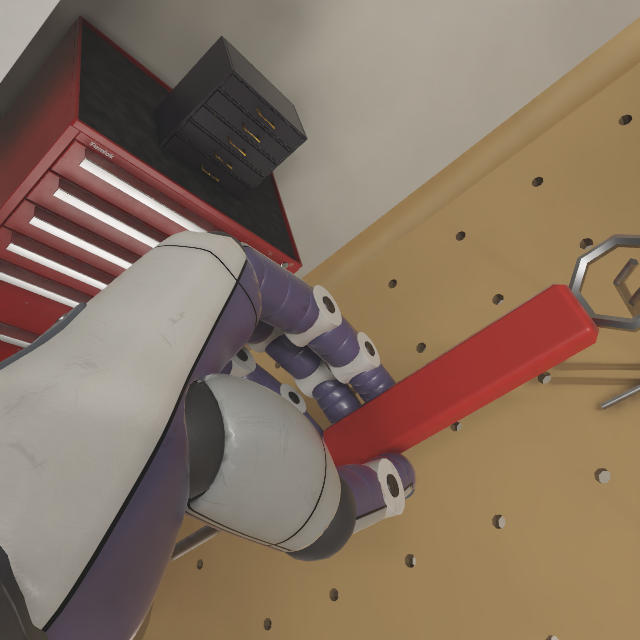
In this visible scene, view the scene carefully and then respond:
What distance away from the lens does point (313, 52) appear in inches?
59.45

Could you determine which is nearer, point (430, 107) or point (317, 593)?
point (317, 593)

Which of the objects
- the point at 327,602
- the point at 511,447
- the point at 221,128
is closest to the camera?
the point at 511,447

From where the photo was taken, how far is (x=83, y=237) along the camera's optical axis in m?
1.202

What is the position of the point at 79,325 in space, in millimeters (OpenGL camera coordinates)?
(-45, -1, -99)

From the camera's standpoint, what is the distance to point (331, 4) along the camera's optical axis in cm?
142.1

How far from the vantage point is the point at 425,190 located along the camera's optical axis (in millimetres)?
424

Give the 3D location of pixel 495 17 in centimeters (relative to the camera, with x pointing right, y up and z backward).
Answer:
(51.4, 88.7, -156.3)

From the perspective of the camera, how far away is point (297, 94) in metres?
1.597

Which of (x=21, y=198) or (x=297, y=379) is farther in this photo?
(x=21, y=198)

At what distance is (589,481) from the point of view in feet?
0.748

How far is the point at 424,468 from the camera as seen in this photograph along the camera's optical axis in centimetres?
27.7

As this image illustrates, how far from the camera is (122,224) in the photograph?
46.86 inches

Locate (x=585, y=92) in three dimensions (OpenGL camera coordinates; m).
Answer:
(0.182, 0.156, -0.365)

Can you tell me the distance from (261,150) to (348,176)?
2.040ft

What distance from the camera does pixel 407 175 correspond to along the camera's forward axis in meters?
1.949

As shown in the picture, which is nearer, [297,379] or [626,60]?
[297,379]

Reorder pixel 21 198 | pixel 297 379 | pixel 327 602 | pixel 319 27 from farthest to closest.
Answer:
pixel 319 27
pixel 21 198
pixel 327 602
pixel 297 379

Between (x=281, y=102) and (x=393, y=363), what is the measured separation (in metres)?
1.170

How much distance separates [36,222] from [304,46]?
867 millimetres

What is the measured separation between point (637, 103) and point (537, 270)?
0.099m

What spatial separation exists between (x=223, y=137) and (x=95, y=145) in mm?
308

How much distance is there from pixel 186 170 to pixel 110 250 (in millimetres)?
263
